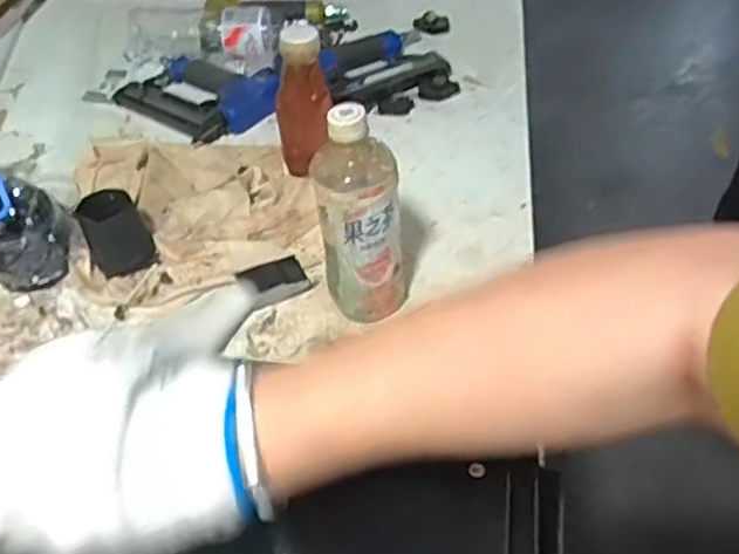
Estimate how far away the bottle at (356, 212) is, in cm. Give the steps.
Endpoints: (341, 103), (379, 320)
True size ≈ 18.7 cm
Size in the image = √((379 − 341)² + (320 − 103)²) = 220 px
Focal length ≈ 740 px
Depth = focal length × true size ÷ size in the image = 740 × 18.7 ÷ 220 = 62.9 cm
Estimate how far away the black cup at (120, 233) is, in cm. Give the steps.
Endpoints: (99, 190), (131, 274)
True size ≈ 8.9 cm
Size in the image = √((131 − 99)² + (274 − 190)²) = 90 px
Depth = focal length × true size ÷ size in the image = 740 × 8.9 ÷ 90 = 73.2 cm
